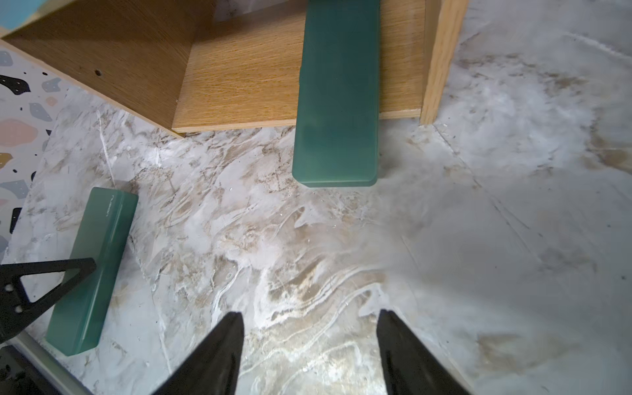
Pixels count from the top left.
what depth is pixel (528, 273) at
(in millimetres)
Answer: 155
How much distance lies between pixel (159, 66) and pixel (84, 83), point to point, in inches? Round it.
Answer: 3
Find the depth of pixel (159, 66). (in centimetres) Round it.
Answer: 28
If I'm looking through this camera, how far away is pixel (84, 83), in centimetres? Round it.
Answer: 21
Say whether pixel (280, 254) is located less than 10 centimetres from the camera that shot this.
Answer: No
